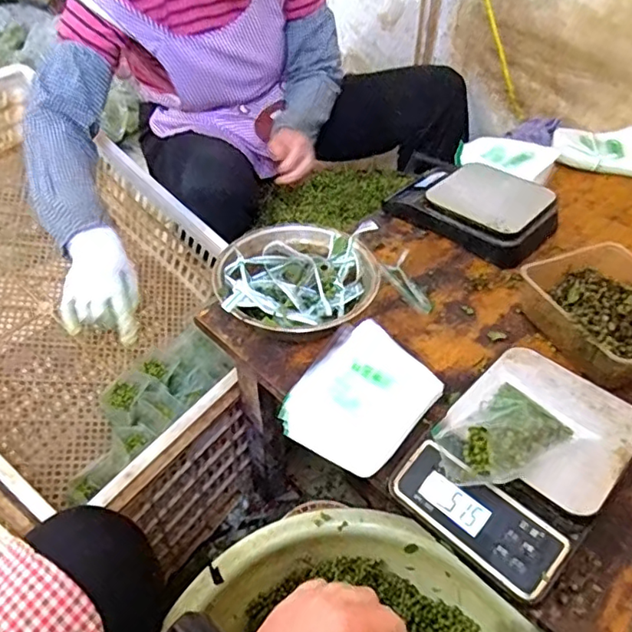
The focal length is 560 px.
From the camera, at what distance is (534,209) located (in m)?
0.760

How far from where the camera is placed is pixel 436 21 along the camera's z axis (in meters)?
1.115

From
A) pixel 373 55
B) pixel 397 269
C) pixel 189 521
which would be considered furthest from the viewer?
pixel 373 55

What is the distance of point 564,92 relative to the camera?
1.019 meters

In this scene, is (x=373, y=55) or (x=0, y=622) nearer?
(x=0, y=622)

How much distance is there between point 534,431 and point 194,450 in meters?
0.488

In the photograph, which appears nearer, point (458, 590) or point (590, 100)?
point (458, 590)

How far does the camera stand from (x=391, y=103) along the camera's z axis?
1.140 m

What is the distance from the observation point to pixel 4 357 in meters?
0.843

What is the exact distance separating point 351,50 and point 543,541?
118.8 centimetres

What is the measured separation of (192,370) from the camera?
2.720 feet

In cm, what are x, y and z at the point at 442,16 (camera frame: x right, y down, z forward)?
(24.8, -58.6, 110.2)

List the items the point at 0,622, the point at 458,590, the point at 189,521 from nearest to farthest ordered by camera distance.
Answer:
the point at 0,622
the point at 458,590
the point at 189,521

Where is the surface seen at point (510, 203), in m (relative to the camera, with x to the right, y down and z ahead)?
(0.267, -0.155, 0.775)

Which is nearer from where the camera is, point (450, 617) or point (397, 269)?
point (450, 617)

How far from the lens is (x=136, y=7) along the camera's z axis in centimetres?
82.3

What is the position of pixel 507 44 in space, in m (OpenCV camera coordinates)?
(0.359, -0.510, 1.056)

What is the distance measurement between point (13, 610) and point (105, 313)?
1.127 ft

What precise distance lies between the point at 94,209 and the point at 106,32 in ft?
0.896

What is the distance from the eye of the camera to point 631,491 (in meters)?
0.521

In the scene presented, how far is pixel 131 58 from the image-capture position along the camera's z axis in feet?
3.538

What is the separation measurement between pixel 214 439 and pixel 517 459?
1.610ft

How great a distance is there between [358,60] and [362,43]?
39 millimetres
